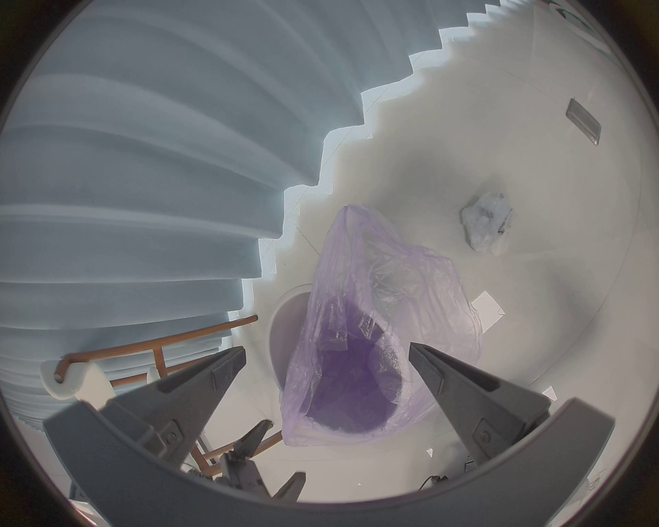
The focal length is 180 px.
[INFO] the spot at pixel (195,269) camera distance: 42.1 centimetres
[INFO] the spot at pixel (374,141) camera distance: 41.7 centimetres
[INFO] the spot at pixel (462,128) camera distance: 29.0 centimetres
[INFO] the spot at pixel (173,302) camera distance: 46.6 centimetres
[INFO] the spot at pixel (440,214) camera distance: 33.9 centimetres
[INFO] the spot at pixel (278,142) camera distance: 33.0 centimetres
